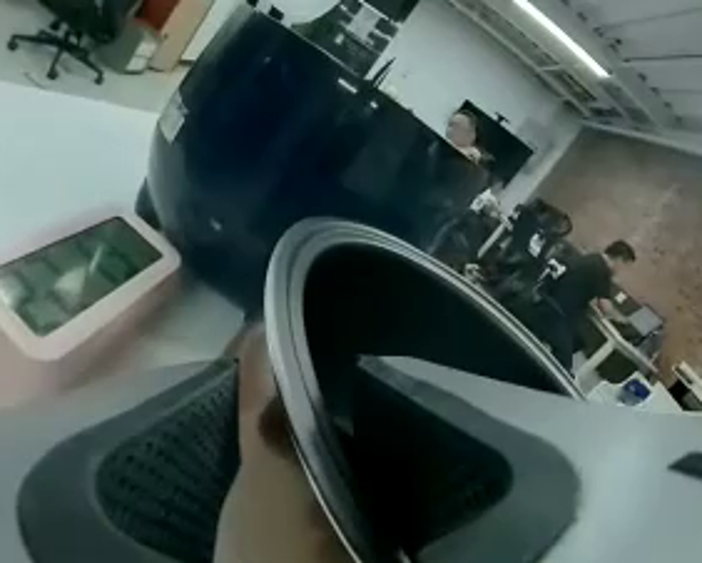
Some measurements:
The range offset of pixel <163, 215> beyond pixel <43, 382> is 11.5 cm.
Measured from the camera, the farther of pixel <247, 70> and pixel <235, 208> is pixel <235, 208>.
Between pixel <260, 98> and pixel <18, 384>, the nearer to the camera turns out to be pixel <18, 384>.
